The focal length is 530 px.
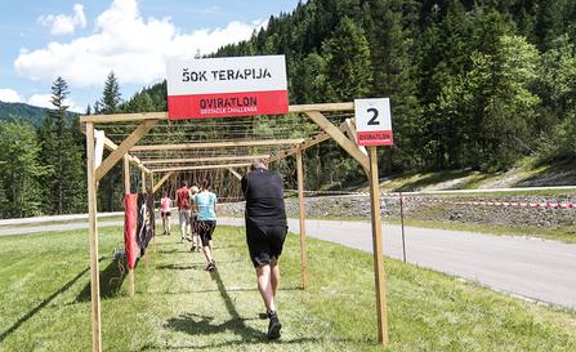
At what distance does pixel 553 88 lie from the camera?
46.9 m

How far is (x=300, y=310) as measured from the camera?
7.07m

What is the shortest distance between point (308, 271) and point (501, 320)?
12.7 ft

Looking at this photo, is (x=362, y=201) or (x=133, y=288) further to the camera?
(x=362, y=201)

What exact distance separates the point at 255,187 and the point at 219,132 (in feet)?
11.4

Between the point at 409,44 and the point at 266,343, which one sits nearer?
the point at 266,343

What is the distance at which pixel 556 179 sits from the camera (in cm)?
2789

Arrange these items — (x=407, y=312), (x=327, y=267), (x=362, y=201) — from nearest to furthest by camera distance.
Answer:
(x=407, y=312) < (x=327, y=267) < (x=362, y=201)

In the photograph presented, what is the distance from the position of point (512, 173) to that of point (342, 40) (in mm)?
27142

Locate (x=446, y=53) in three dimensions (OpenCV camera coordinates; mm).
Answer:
(15333, -12009, 53430)

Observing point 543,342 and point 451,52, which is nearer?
point 543,342

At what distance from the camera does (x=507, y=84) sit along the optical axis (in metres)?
44.2

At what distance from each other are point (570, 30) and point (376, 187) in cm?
7576

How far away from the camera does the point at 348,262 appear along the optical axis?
36.2ft

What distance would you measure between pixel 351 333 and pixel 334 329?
0.23 m

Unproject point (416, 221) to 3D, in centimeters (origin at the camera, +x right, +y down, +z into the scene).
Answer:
(547, 191, 2384)

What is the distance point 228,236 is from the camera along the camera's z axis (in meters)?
17.5

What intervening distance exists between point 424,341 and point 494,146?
3496 centimetres

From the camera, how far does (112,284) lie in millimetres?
9021

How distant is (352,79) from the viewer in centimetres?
5386

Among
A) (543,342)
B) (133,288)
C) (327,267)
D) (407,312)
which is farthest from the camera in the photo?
(327,267)

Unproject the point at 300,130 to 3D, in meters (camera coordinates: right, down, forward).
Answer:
(0.25, -0.93, 10.94)

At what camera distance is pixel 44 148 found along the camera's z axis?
6172cm
